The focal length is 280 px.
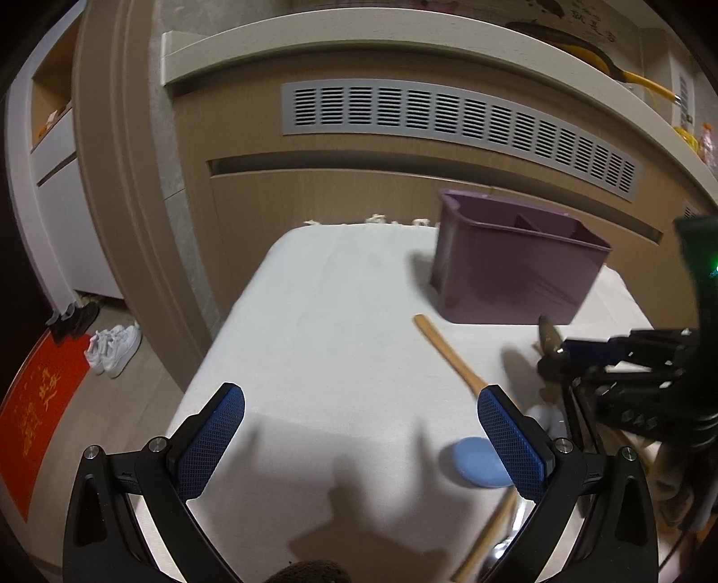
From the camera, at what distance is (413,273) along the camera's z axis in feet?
1.035

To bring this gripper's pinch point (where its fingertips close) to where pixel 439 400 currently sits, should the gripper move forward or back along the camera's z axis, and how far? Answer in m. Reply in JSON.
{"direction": "forward", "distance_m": 0.060}

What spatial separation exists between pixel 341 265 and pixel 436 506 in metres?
0.265

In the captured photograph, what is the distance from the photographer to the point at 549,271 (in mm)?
210

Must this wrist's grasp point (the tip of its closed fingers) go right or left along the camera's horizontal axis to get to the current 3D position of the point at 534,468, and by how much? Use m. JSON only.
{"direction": "right", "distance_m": 0.052}

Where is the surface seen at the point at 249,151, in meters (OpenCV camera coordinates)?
(-0.164, -0.225, 0.343)

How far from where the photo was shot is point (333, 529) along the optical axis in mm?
119

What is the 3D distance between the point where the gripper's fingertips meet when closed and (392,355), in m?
0.098

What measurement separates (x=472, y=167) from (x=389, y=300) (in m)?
0.230

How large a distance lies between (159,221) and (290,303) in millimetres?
281

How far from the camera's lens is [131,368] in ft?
2.469

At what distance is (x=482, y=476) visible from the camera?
13.1 centimetres

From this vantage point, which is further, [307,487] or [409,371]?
[409,371]

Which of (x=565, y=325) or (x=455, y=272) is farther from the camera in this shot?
(x=565, y=325)

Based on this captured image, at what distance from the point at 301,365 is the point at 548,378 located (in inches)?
7.47

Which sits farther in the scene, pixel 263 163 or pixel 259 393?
pixel 263 163

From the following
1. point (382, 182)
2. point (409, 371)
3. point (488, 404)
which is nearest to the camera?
point (488, 404)

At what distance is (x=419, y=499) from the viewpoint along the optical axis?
13.4 centimetres

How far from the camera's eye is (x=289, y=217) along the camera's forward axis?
16.16 inches

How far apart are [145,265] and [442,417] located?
45.4cm

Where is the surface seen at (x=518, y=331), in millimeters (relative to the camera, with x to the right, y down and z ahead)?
(161, 29, 246)

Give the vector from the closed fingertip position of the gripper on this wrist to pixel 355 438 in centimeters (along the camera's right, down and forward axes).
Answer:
(-0.3, 5.5, 3.7)

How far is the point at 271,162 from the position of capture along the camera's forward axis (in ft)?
1.178

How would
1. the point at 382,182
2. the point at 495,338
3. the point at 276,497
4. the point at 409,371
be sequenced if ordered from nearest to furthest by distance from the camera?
the point at 276,497
the point at 409,371
the point at 495,338
the point at 382,182

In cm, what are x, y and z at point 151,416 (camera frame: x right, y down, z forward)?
(-66.2, 36.1, 63.5)

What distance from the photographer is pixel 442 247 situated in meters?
0.249

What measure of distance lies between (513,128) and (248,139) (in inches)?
14.76
